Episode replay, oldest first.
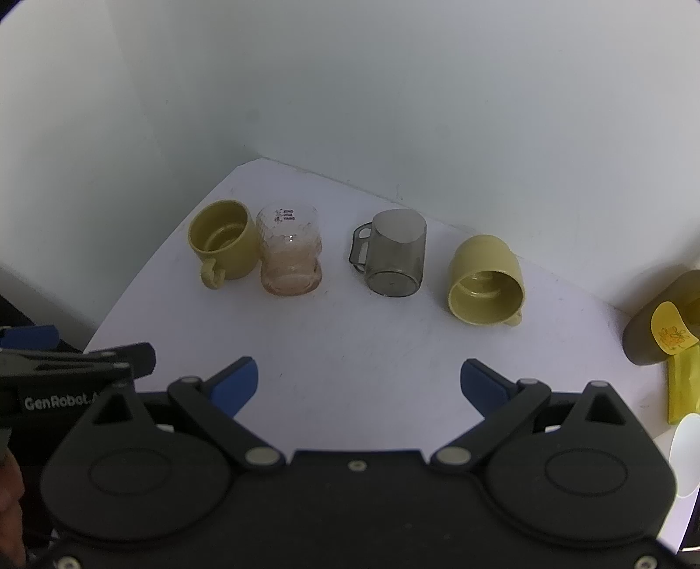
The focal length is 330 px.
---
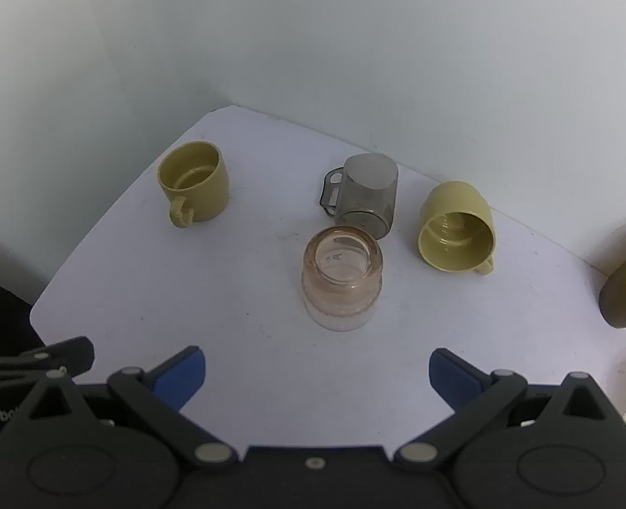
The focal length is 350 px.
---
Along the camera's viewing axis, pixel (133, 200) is 47.7 cm out.
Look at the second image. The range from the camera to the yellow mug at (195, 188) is 38.3 cm.
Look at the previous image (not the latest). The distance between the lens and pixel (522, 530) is 3.7 cm.
